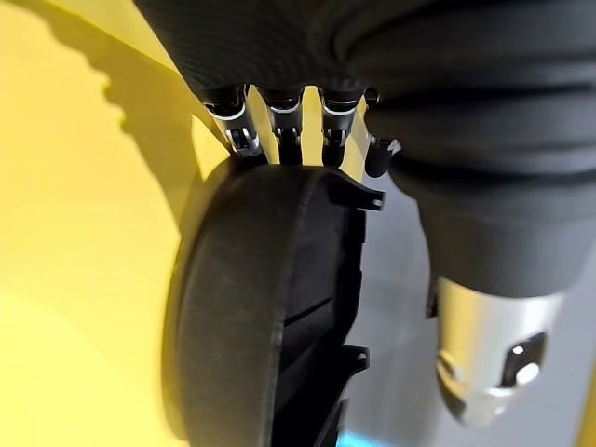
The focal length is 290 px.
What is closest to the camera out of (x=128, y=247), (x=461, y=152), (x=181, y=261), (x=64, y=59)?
(x=461, y=152)

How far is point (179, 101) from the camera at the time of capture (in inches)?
4.48

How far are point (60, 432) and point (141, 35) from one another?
0.427 feet

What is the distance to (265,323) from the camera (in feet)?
0.370

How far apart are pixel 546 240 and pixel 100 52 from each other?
0.396 feet

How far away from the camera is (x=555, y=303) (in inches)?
2.41

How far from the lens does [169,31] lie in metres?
0.067

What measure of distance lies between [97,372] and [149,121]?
0.089 m

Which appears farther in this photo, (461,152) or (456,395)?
(456,395)

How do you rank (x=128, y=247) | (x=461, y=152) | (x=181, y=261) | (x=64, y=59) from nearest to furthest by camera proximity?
1. (x=461, y=152)
2. (x=64, y=59)
3. (x=128, y=247)
4. (x=181, y=261)

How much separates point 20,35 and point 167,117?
0.149ft

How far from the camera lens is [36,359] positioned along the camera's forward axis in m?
0.082

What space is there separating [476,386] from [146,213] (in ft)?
0.381

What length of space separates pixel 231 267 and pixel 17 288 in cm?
6.4

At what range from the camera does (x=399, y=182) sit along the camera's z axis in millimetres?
69

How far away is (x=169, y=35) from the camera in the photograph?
0.226ft

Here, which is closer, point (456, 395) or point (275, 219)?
point (456, 395)

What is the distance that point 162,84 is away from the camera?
0.106 metres

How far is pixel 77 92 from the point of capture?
8.1 cm

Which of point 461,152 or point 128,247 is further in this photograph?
point 128,247

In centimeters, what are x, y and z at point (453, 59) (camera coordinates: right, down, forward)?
(2.2, -2.7, 4.4)

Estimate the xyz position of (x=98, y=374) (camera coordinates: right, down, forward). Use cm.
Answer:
(-7.1, 4.6, 10.1)

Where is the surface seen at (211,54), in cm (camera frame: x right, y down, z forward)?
(-2.3, -4.5, 7.2)
